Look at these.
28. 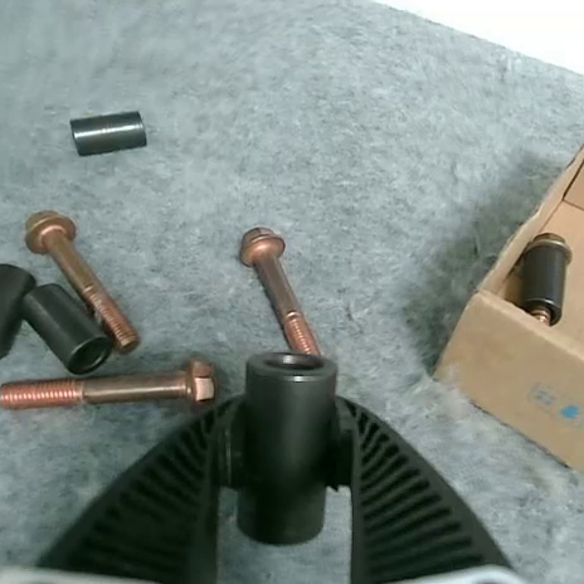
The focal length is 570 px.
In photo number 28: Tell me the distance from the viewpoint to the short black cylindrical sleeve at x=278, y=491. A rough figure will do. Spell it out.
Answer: Twelve centimetres
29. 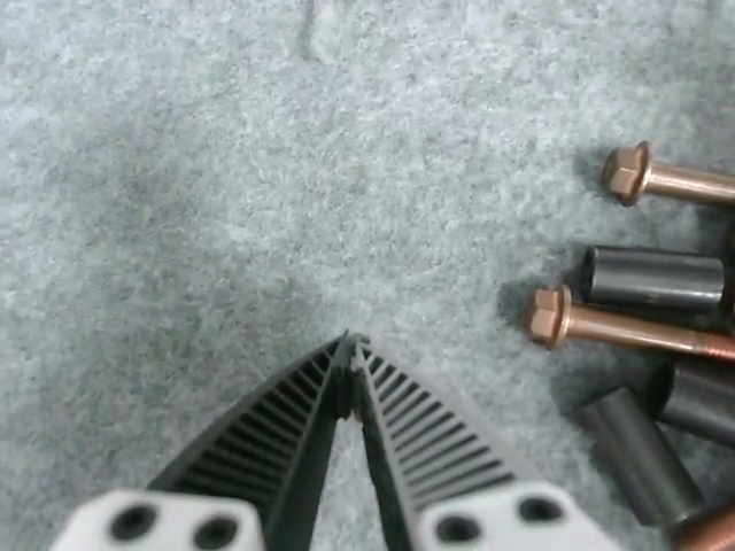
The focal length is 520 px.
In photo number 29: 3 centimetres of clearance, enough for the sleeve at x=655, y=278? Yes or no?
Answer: Yes
